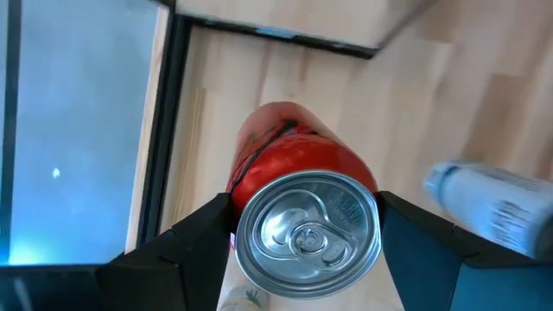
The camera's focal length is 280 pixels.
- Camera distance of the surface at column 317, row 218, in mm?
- roughly 98 mm
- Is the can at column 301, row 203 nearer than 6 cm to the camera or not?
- no
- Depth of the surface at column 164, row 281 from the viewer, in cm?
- roughly 5.5 cm
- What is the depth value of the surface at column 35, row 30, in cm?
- roughly 123.2 cm
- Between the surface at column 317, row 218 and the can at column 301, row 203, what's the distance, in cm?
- roughly 0.8 cm
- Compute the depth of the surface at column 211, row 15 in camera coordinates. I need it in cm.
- roughly 26.6 cm
